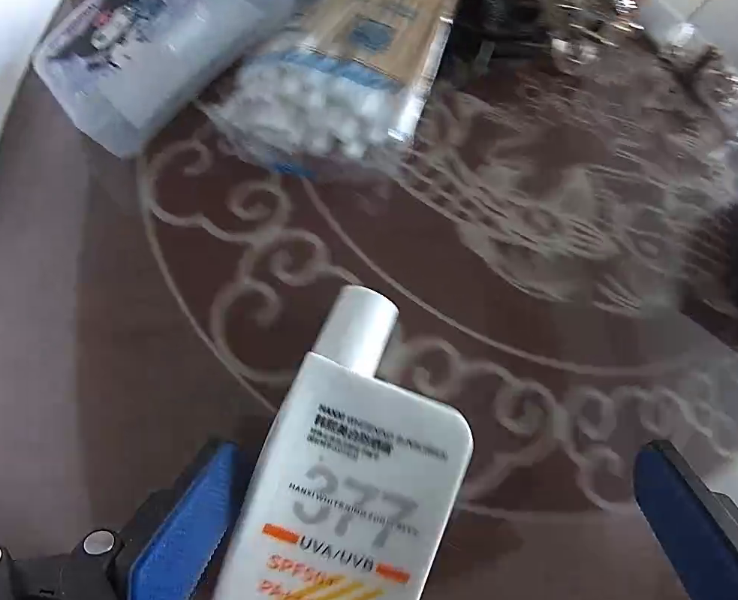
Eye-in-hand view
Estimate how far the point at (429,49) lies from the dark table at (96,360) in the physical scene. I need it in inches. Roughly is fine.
around 6in
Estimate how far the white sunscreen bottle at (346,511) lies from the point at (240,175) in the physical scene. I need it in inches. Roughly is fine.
around 4in
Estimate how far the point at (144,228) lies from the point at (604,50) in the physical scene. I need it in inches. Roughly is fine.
around 9in
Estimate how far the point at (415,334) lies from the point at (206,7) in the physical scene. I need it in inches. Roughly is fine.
around 5in
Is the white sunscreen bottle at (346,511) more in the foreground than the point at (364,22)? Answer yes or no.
yes
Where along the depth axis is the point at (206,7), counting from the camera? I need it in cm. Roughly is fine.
around 12cm
